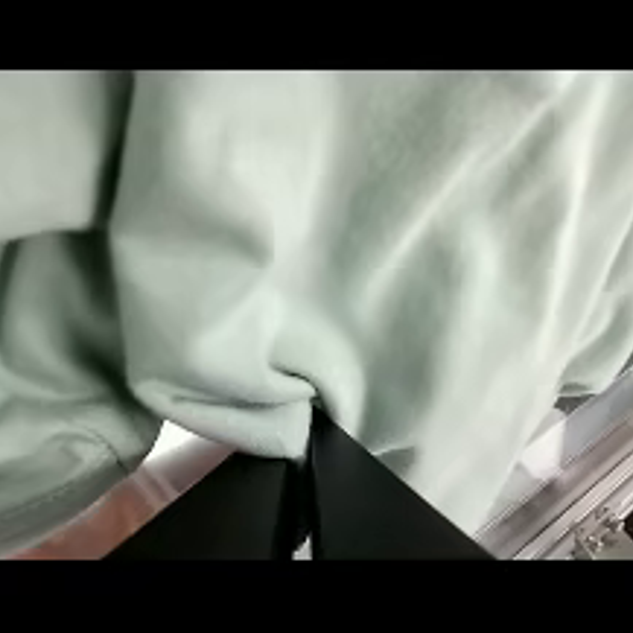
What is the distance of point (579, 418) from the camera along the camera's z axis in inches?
14.72

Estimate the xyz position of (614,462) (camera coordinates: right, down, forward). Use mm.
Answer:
(186, 92, 442)

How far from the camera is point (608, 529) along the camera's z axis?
1.347 feet

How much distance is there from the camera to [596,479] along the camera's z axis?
0.43 metres

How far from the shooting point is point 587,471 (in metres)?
0.43

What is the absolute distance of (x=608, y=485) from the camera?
1.422 feet

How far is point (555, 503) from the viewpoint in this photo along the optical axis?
0.42m

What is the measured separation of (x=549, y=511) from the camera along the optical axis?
41.4cm

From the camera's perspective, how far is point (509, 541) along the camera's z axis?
0.40 metres

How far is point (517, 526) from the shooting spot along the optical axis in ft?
1.30
